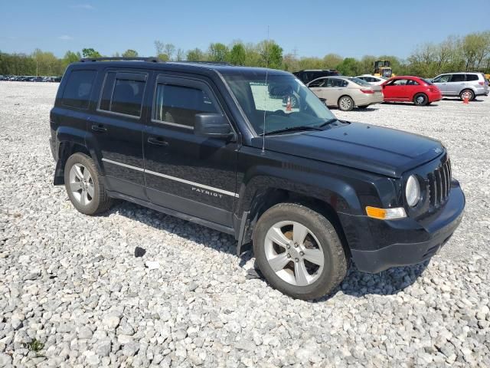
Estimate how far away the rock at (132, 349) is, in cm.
293.4
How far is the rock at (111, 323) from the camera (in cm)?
321.9
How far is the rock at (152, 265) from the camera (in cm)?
415.2
